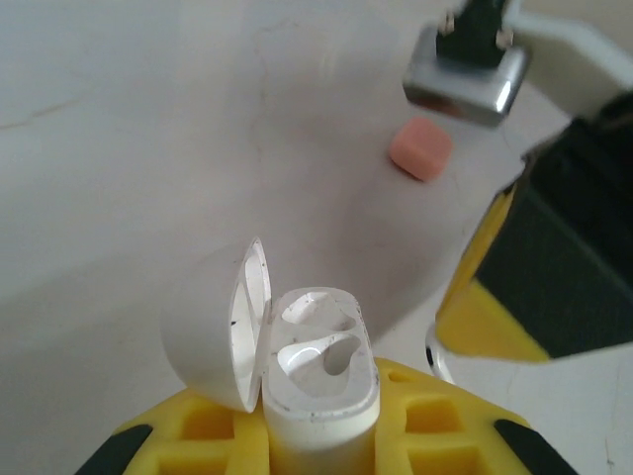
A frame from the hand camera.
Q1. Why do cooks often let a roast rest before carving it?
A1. Resting helps the meat hold on to its juices when it is cut.

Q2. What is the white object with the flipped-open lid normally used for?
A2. It is normally used for storing and charging wireless earbuds.

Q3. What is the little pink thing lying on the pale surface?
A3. A small pink block

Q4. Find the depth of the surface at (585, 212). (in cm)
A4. Roughly 11.9 centimeters from the viewpoint.

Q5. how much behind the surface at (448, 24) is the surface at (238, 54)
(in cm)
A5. I'd say 17.8 centimeters.

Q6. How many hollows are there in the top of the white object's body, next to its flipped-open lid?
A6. There are two hollows.

